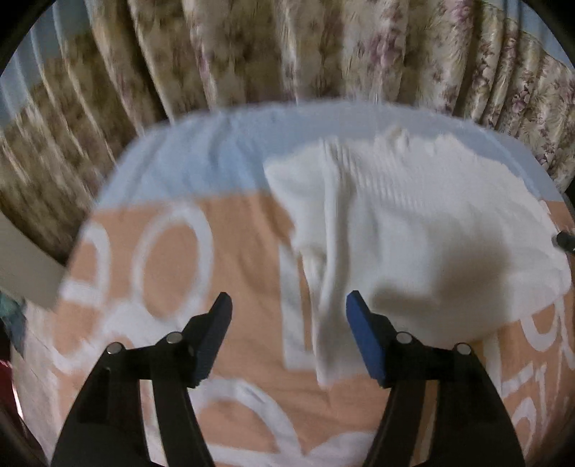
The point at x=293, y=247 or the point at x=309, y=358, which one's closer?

point at x=309, y=358

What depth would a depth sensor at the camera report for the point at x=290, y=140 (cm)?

28.7

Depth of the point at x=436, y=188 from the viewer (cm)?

22.0

